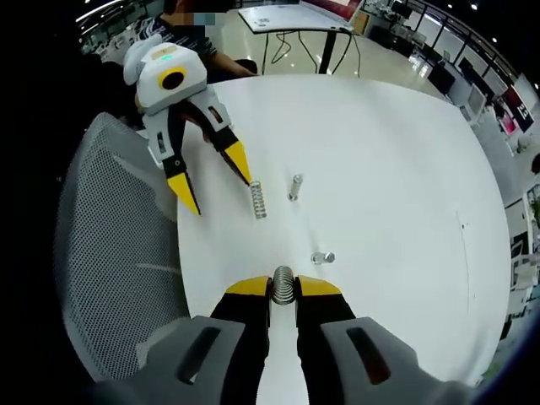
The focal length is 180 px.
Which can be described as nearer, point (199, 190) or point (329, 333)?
point (329, 333)

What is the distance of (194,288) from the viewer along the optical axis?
20.7 cm

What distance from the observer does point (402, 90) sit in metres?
0.40

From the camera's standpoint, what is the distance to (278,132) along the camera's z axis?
30.2 cm

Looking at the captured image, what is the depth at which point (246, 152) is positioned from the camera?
286 millimetres

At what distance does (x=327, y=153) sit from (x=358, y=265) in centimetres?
18.7

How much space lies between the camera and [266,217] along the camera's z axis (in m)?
0.25

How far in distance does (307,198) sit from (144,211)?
0.24m

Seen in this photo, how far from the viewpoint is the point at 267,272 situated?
0.725 feet

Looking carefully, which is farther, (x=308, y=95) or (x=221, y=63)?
(x=221, y=63)

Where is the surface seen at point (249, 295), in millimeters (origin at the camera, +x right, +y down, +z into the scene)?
(-14, 49, 82)

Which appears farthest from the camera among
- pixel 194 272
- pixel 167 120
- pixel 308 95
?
pixel 308 95

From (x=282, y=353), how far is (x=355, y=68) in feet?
7.51

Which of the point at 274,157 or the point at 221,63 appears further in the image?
the point at 221,63

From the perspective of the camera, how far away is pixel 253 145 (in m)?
0.29

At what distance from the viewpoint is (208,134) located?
0.612 ft

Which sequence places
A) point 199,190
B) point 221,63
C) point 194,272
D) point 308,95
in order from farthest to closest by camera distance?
point 221,63, point 308,95, point 199,190, point 194,272

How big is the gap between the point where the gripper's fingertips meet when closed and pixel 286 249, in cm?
10.7

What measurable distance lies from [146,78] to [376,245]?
346 mm

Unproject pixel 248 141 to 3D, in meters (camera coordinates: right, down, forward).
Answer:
(-0.048, -0.103, 0.294)

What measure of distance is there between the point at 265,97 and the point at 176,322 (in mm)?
450

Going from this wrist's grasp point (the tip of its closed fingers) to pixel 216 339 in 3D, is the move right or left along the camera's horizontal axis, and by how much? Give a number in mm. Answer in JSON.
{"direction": "left", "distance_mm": 25}

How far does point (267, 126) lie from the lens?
1.008ft

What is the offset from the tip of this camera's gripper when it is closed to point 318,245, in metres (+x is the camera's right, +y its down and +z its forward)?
(0.053, 0.000, 0.109)

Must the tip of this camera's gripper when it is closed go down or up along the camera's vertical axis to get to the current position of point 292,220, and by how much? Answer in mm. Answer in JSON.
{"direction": "up", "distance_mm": 35}

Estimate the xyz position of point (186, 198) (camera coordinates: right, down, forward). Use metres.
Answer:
(-0.092, -0.002, 0.166)

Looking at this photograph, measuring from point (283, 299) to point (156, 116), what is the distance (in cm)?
21.0
